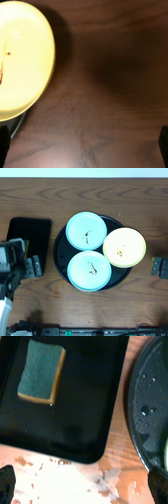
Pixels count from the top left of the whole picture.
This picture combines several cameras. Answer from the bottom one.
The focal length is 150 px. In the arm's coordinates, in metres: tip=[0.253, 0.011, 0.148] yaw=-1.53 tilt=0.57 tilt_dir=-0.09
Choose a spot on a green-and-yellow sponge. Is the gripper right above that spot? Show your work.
Green-and-yellow sponge: pixel (42, 370)
Going straight down, the gripper lands at: (73, 450)
Gap right in the image ≈ -0.050 m
Gap up in the image ≈ 0.123 m
Image right, in the arm's axes = (cos(yaw), sin(yaw)) = (cos(-1.53), sin(-1.53)) = (0.041, -0.999)
Image up, in the arm's axes = (-sin(yaw), cos(yaw)) = (0.999, 0.041)
Move = gap right × image right + gap up × image up = -0.050 × (0.041, -0.999) + 0.123 × (0.999, 0.041) = (0.121, 0.055) m
New position = tip + move = (0.253, 0.011) + (0.121, 0.055) = (0.374, 0.066) m
Length of the move = √(0.121² + 0.055²) = 0.133 m
Lined up (within 0.02 m)? 0.133 ≥ 0.02, so no
